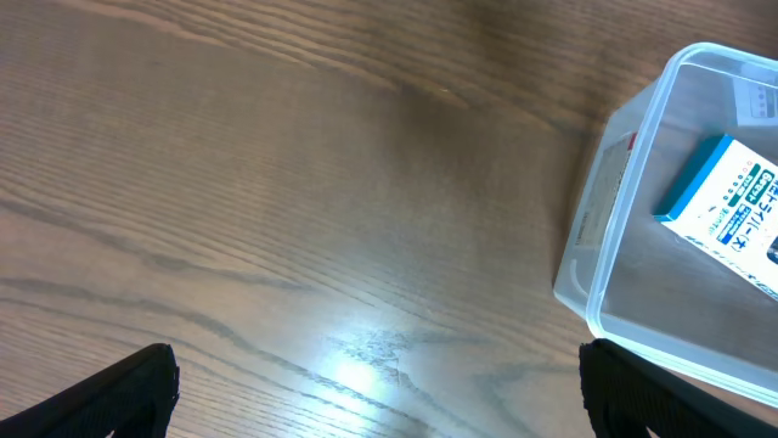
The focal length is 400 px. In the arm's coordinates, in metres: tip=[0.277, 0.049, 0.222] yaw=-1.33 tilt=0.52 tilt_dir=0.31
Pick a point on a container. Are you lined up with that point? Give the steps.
Container: pixel (660, 299)
Going straight down, the gripper lands at: (402, 277)
Gap right in the picture ≈ 0.209 m
Gap up in the picture ≈ -0.015 m
Picture right, in the arm's axes = (cos(yaw), sin(yaw)) = (cos(-1.33), sin(-1.33)) = (0.238, -0.971)
Picture up, in the arm's axes = (-sin(yaw), cos(yaw)) = (0.971, 0.238)
Move = gap right × picture right + gap up × picture up = 0.209 × (0.238, -0.971) + (-0.015) × (0.971, 0.238) = (0.035, -0.207) m
New position = tip + move = (0.277, 0.049) + (0.035, -0.207) = (0.312, -0.158) m
Length of the move = √(0.035² + (-0.207)²) = 0.210 m
Lined up (within 0.02 m)? 0.210 ≥ 0.02, so no
